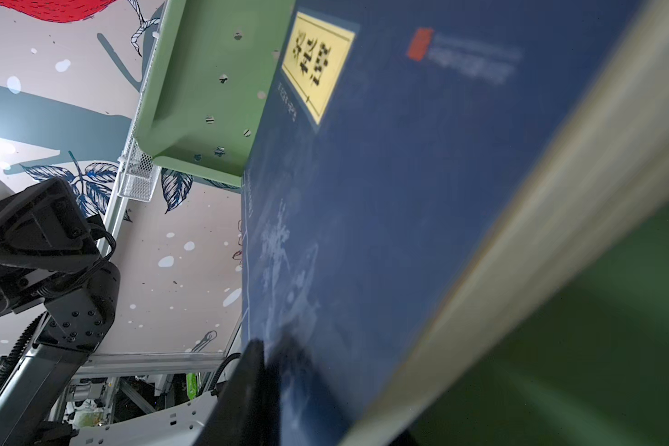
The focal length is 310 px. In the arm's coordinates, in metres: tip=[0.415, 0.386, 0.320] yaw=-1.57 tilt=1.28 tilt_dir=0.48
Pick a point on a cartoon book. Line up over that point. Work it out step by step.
Cartoon book: at (488, 117)
Where the gripper would land: (299, 354)
Error right in the picture: about 0.076 m
Error up in the picture: about 0.024 m
Picture right, in the arm's axes = (cos(yaw), sin(yaw)) = (cos(-1.57), sin(-1.57)) = (0.001, -1.000)
Picture up, in the arm's axes = (-sin(yaw), cos(yaw)) = (1.000, 0.001)
Move = error right * picture right + error up * picture up = 0.076 * (0.001, -1.000) + 0.024 * (1.000, 0.001) = (0.024, -0.076) m
Goal = tip + move = (0.415, 0.386) + (0.024, -0.076) = (0.439, 0.310) m
Distance to move = sqrt(0.024^2 + (-0.076)^2) = 0.080 m
Already lined up (within 0.02 m)? 0.080 >= 0.02, so no
